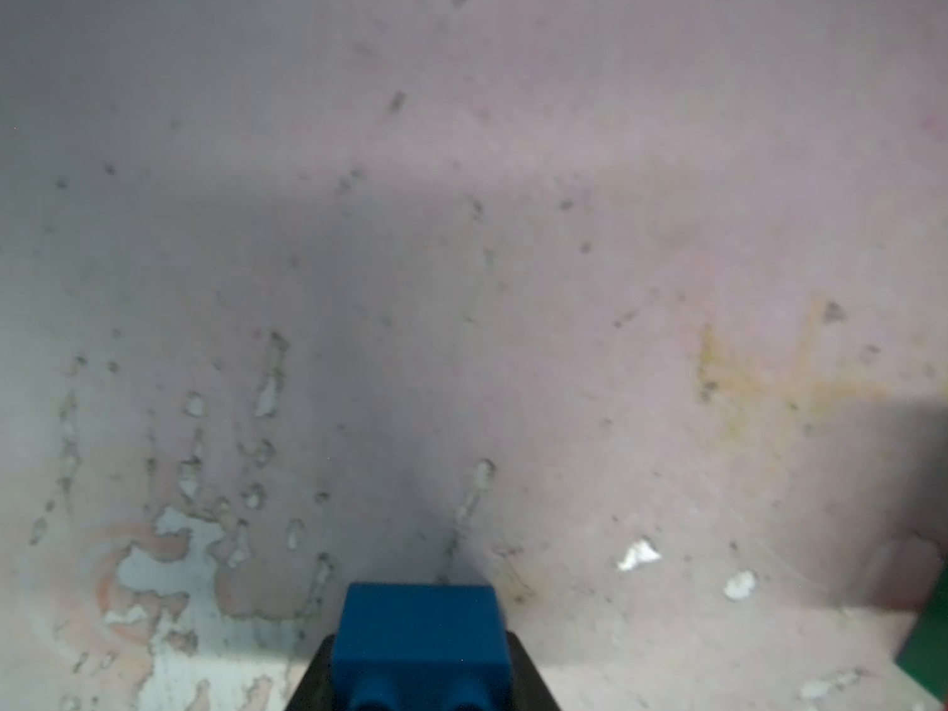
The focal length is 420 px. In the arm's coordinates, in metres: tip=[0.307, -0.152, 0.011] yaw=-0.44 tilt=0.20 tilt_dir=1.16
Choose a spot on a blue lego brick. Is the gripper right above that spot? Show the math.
Blue lego brick: pixel (421, 647)
Where the gripper would land: (419, 637)
Offset right in the image ≈ 0.000 m
Offset up in the image ≈ 0.013 m (as if seen from straight overhead; perspective puts the point's pixel below the landing spot)
Image right, in the arm's axes = (cos(yaw), sin(yaw)) = (cos(-0.44), sin(-0.44)) = (0.905, -0.426)
Image up, in the arm's axes = (-sin(yaw), cos(yaw)) = (0.426, 0.905)
Move = offset right × image right + offset up × image up = 0.000 × (0.905, -0.426) + 0.013 × (0.426, 0.905) = (0.006, 0.012) m
New position = tip + move = (0.307, -0.152) + (0.006, 0.012) = (0.313, -0.140) m
Length of the move = √(0.006² + 0.012²) = 0.013 m
Lined up (within 0.02 m)? 0.013 < 0.02, so yes
